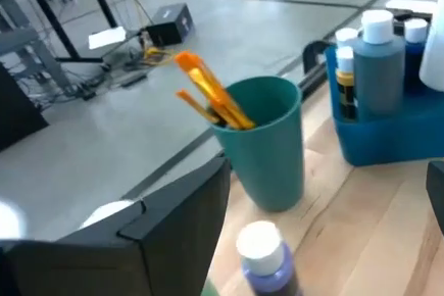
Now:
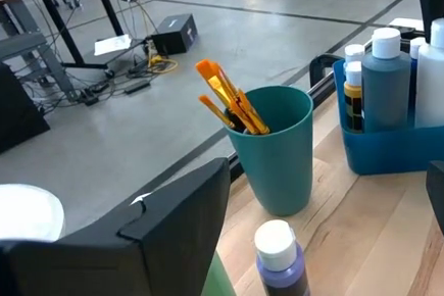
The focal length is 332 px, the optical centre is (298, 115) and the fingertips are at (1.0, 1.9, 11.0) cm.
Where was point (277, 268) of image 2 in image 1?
[264, 273]
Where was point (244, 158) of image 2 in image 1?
[231, 155]
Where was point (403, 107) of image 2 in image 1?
[398, 94]
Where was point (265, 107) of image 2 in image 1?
[249, 100]
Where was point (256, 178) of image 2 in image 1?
[245, 174]
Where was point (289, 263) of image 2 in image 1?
[276, 267]
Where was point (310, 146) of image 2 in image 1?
[299, 139]
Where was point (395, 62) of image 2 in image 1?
[388, 47]
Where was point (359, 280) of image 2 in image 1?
[354, 278]
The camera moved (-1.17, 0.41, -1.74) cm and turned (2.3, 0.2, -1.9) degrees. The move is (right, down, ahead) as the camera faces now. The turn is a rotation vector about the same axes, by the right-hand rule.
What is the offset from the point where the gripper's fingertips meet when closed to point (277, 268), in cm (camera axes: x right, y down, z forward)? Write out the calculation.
Same point in image 1: (264, 273)
Lens distortion: small
Corrected for the turn = (264, 273) rotated by (-2.3, -0.2, 1.9) degrees = (257, 288)
Parallax in x = 257 − 277 = -20 px
Pixels from centre = 257 − 298 = -41 px
Depth = (focal length × move right − pixels from centre × move ahead) / parallax = (332 × (-1.17) − (-41) × (-1.74)) / (-20) = (-388.44 − 71.34) / (-20) = -459.78 / (-20) = 23.0 cm
Right of the camera = (x − centre x) × depth / focal length = (277 − 298) × 23.0 / 332 = -1.5 cm
Down from the camera = (y − centre y) × depth / focal length = (268 − 115) × 23.0 / 332 = 10.6 cm
Offset = (right, down, depth) − fingertips = (-1.5, 10.6, 23.0) − (1.0, 1.9, 11.0) = (-2.5, 8.7, 12.0) cm
Between the fingers? no
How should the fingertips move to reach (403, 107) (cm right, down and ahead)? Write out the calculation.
Same point in image 1: (398, 94)
Lens distortion: small
Corrected for the turn = (398, 94) rotated by (-2.3, -0.2, 1.9) degrees = (397, 111)
Parallax in x = 397 − 403 = -6 px, too small to triangulate
Estimated depth ≈ 34.6 cm
Right of the camera = (x − centre x) × depth / focal length = (403 − 298) × 34.6 / 332 = 10.9 cm
Down from the camera = (y − centre y) × depth / focal length = (107 − 115) × 34.6 / 332 = -0.8 cm
Offset = (right, down, depth) − fingertips = (10.9, -0.8, 34.6) − (1.0, 1.9, 11.0) = (9.9, -2.7, 23.6) cm
Between the fingers? no
